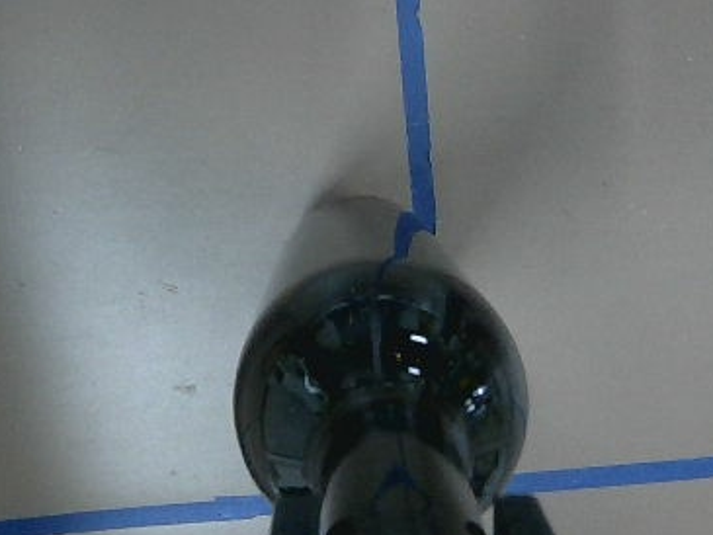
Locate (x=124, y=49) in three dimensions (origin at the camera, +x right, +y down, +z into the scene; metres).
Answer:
(-0.095, -0.089, 0.363)

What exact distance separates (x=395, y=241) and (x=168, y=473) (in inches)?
7.52

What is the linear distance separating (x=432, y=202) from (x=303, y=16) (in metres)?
0.093

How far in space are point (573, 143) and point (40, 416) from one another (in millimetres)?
259

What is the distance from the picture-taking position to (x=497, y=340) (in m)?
0.228

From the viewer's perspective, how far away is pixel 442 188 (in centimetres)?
37.6

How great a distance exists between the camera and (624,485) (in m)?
0.409

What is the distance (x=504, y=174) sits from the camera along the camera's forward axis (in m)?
0.375

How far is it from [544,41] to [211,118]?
13.9 cm

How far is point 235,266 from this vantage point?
385mm

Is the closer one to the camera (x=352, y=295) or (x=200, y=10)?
(x=352, y=295)

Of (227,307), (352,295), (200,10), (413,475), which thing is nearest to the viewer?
(413,475)

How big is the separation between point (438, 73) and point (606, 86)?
69mm

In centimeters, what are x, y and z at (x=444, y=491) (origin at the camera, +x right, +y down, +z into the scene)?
(1.6, 4.0, 16.4)

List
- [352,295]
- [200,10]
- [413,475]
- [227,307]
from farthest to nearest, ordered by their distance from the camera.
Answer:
[227,307]
[200,10]
[352,295]
[413,475]

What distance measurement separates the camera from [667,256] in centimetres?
38.3

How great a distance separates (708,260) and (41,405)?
0.966 feet

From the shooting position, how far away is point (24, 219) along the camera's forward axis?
38.0 cm

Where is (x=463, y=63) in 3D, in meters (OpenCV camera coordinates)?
(0.044, -0.083, 0.364)

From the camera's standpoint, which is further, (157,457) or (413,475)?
(157,457)

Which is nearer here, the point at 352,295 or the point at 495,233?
the point at 352,295

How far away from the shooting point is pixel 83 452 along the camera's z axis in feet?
1.331

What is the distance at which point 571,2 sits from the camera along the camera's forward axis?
0.358m
